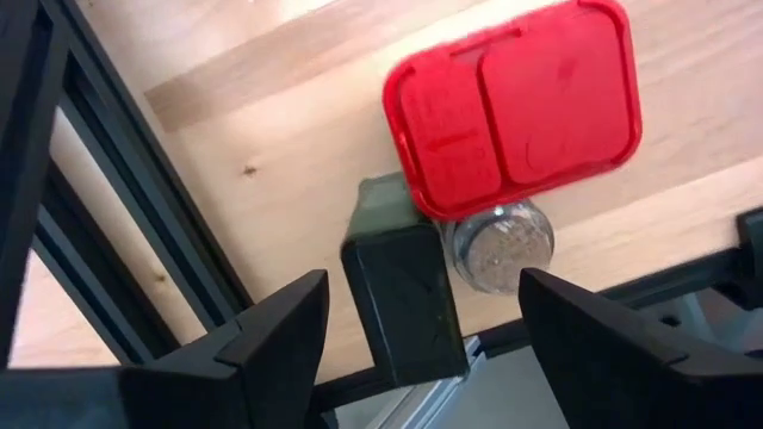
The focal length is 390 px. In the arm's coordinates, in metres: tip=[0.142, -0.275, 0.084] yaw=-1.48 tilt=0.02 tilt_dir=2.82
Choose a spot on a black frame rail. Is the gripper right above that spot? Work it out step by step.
Black frame rail: pixel (160, 205)
Going straight down, the gripper lands at: (417, 262)
Offset right in the image ≈ -0.118 m
Offset up in the image ≈ -0.002 m
Image right, in the arm's axes = (cos(yaw), sin(yaw)) = (cos(-1.48), sin(-1.48)) = (0.091, -0.996)
Image up, in the arm's axes = (-sin(yaw), cos(yaw)) = (0.996, 0.091)
Move = offset right × image right + offset up × image up = -0.118 × (0.091, -0.996) + (-0.002) × (0.996, 0.091) = (-0.013, 0.117) m
Goal = tip + move = (0.142, -0.275) + (-0.013, 0.117) = (0.129, -0.158) m
Distance to move = √((-0.013)² + 0.117²) = 0.118 m
Lined up (within 0.02 m)? 0.118 ≥ 0.02, so no
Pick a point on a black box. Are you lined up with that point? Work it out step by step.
Black box: pixel (399, 292)
Going straight down, the gripper lands at: (417, 262)
Offset right in the image ≈ -0.005 m
Offset up in the image ≈ -0.011 m
Image right, in the arm's axes = (cos(yaw), sin(yaw)) = (cos(-1.48), sin(-1.48)) = (0.091, -0.996)
Image up, in the arm's axes = (-sin(yaw), cos(yaw)) = (0.996, 0.091)
Move = offset right × image right + offset up × image up = -0.005 × (0.091, -0.996) + (-0.011) × (0.996, 0.091) = (-0.011, 0.004) m
Goal = tip + move = (0.142, -0.275) + (-0.011, 0.004) = (0.131, -0.271) m
Distance to move = √((-0.011)² + 0.004²) = 0.012 m
Lined up (within 0.02 m)? 0.012 < 0.02, so yes
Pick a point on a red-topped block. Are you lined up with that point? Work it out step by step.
Red-topped block: pixel (513, 101)
Going straight down, the gripper lands at: (417, 262)
Offset right in the image ≈ 0.025 m
Offset up in the image ≈ 0.049 m
Image right, in the arm's axes = (cos(yaw), sin(yaw)) = (cos(-1.48), sin(-1.48)) = (0.091, -0.996)
Image up, in the arm's axes = (-sin(yaw), cos(yaw)) = (0.996, 0.091)
Move = offset right × image right + offset up × image up = 0.025 × (0.091, -0.996) + 0.049 × (0.996, 0.091) = (0.051, -0.020) m
Goal = tip + move = (0.142, -0.275) + (0.051, -0.020) = (0.193, -0.295) m
Distance to move = √(0.051² + (-0.020)²) = 0.055 m
Lined up (within 0.02 m)? 0.055 ≥ 0.02, so no
